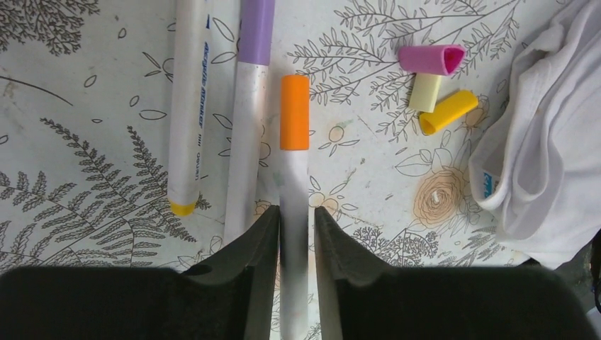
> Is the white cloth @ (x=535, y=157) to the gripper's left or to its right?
Should be right.
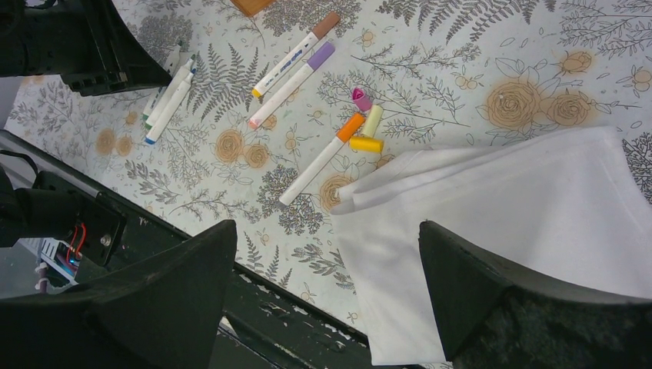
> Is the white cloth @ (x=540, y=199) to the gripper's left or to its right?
Should be right.
